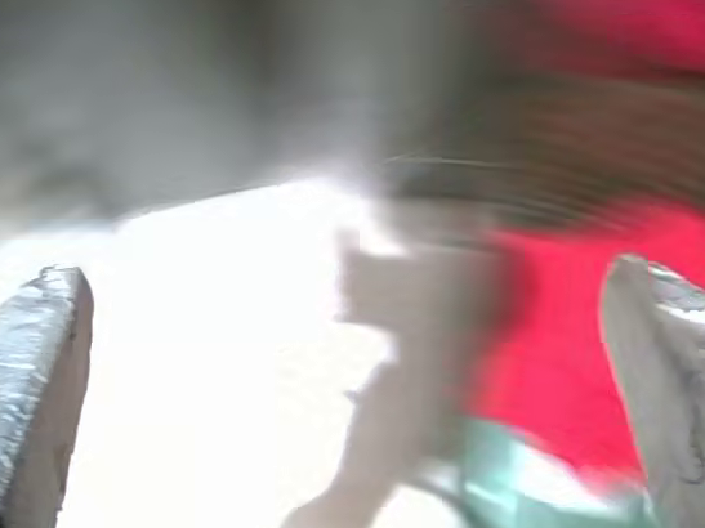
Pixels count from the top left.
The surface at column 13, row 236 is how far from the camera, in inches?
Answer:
31.3 in
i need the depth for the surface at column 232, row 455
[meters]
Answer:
0.792 m
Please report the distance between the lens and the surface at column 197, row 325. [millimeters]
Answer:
809 mm
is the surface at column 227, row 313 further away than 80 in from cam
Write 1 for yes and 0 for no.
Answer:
0
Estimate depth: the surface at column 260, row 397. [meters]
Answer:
0.803 m
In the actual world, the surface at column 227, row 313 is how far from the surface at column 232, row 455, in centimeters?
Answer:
13.7 cm
